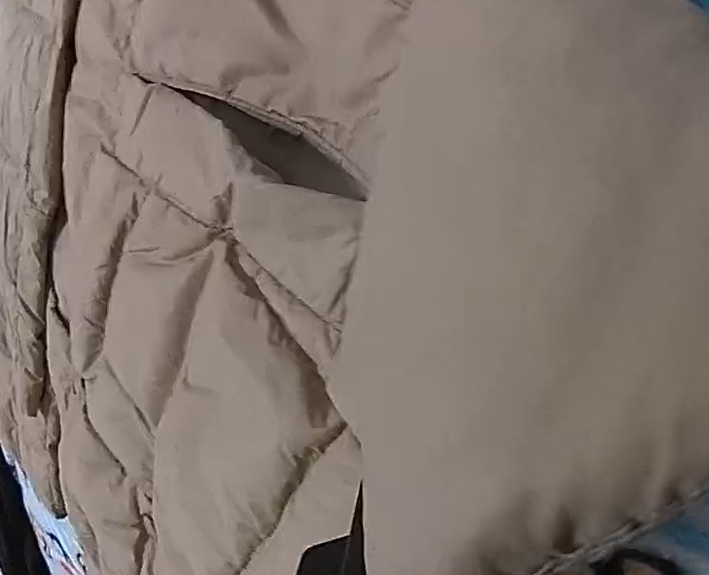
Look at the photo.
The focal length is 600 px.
How far does the camera sit from the spot at pixel (695, 257)?
2.4 inches
The spot at pixel (628, 17) is how far from the open slit pocket located at (279, 150)?
4.4 inches
Please estimate how far the spot at pixel (695, 257) lies from the spot at pixel (320, 128).
4.8 inches
The spot at pixel (320, 128) and the spot at pixel (628, 17): which is further from the camera?
the spot at pixel (320, 128)
